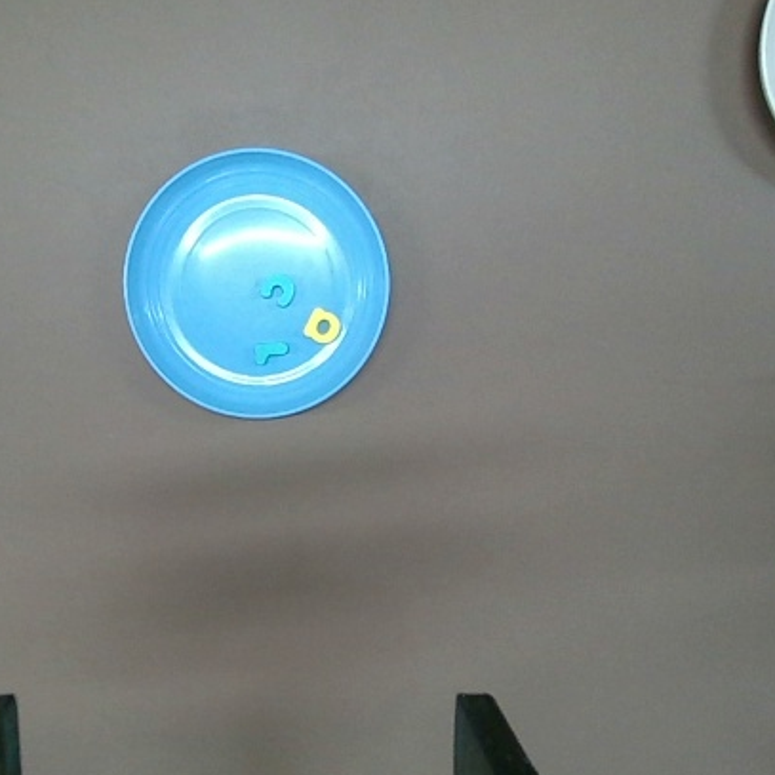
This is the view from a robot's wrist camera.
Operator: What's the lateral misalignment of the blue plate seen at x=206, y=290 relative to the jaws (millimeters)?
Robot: 51 to the left
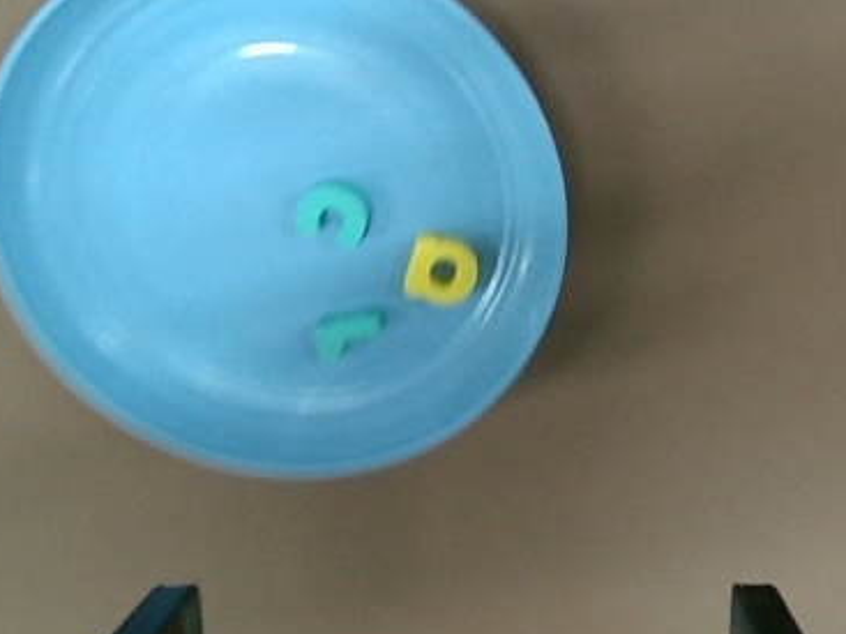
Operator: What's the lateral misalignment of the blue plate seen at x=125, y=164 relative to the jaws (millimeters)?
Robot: 130 to the left
